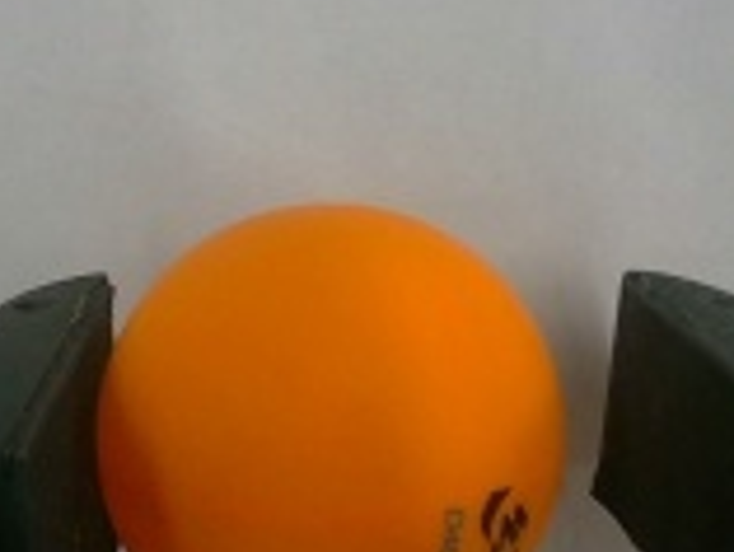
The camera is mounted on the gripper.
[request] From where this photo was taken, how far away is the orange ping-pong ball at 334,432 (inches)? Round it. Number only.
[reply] 3
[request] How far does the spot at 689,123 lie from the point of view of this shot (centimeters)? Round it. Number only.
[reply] 12
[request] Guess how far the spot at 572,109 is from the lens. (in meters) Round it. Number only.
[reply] 0.12
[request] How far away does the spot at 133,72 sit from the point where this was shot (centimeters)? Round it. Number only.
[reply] 11
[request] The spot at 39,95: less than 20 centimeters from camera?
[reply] Yes.
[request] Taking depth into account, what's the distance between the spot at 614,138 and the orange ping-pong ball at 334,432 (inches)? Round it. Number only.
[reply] 2
